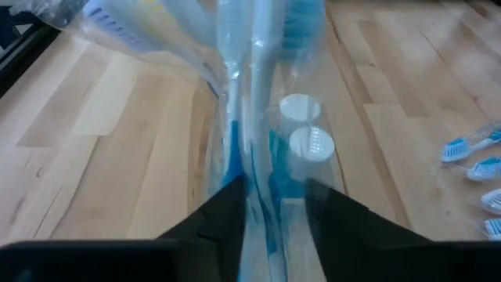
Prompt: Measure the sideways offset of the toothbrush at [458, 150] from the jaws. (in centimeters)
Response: 18.8 cm to the right.

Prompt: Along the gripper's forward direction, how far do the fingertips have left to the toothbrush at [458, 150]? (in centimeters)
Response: Approximately 13.0 cm.

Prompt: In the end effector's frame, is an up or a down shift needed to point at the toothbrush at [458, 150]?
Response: Down.

